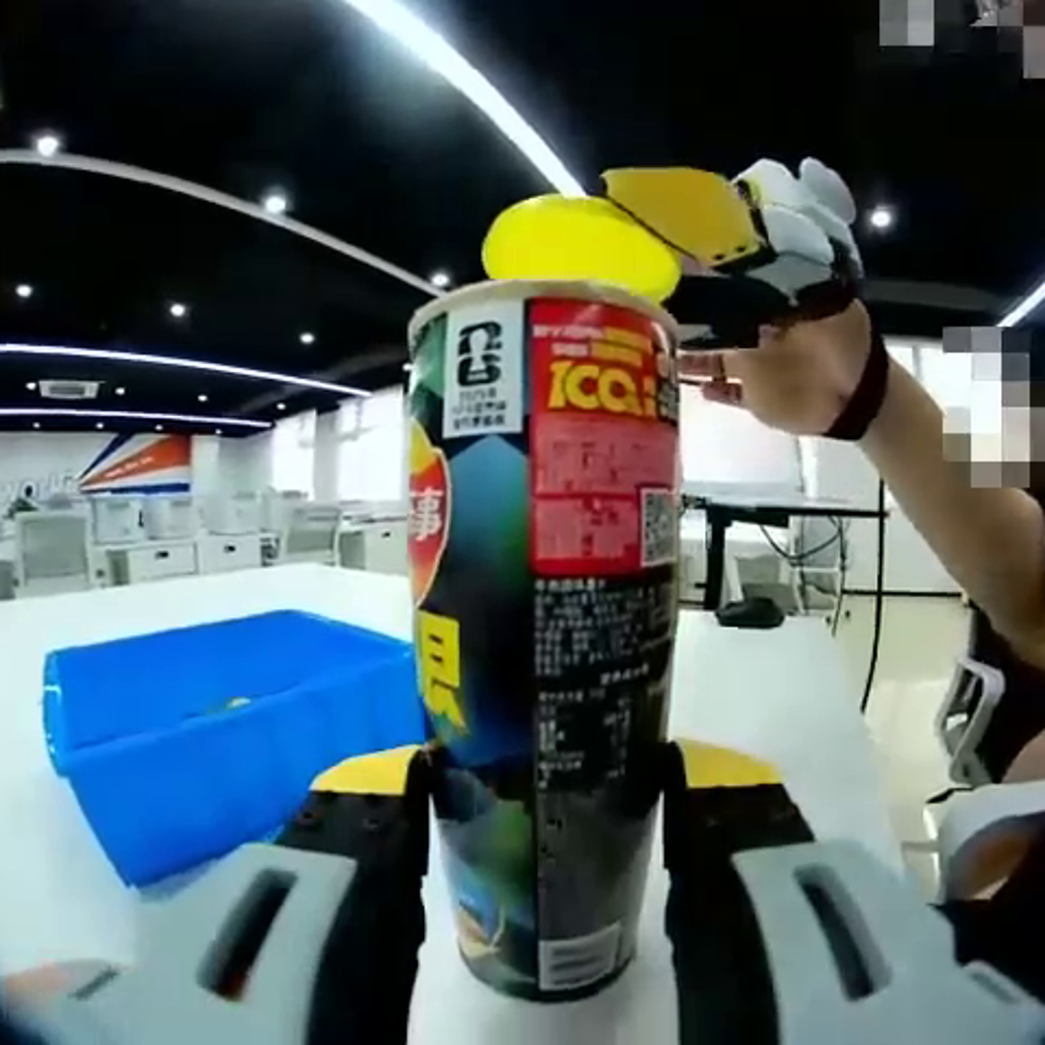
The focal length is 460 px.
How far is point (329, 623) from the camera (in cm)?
31.2
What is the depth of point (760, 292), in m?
0.16
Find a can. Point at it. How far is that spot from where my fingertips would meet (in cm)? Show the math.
Where the fingertips would meet: at (536, 706), depth ≈ 12.4 cm
Can: at (545, 382), depth ≈ 7.8 cm
Forward = object depth - fingertip depth = 7.8 - 12.4 = -4.6 cm
Right of the fingertips ≈ 0.3 cm
Down from the fingertips ≈ -7.6 cm
Straight-line distance = √(forward² + right² + down²) = √((-4.6)² + 0.3² + (-7.6)²) = 8.9 cm
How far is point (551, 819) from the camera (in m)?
0.08
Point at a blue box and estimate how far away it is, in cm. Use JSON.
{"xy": [188, 734], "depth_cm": 13.0}
